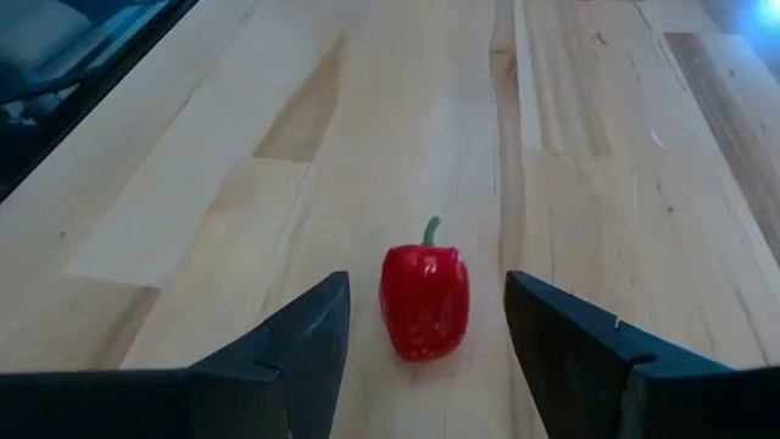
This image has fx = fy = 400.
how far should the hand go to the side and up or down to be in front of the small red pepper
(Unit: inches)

left: 0.1 / down: 0.3

